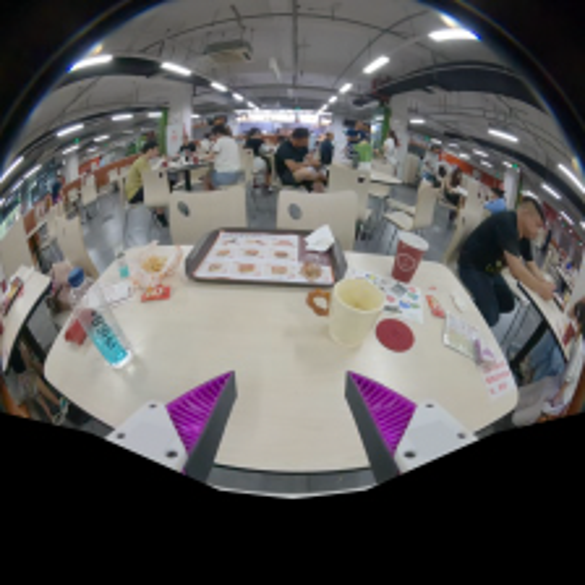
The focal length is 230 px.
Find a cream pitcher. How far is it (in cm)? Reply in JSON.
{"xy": [353, 309], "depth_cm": 34.7}
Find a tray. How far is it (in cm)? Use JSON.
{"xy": [262, 254], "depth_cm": 64.2}
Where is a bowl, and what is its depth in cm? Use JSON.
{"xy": [152, 267], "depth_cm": 51.4}
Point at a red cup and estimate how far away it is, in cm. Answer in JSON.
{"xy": [411, 257], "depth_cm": 53.6}
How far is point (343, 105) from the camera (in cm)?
555.4
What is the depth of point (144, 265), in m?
0.52
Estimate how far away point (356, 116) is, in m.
5.76
